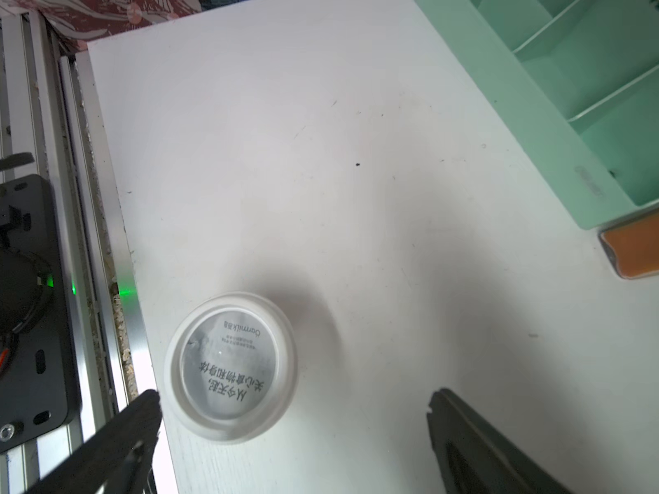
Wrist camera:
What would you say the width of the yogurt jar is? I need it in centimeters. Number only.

6.7

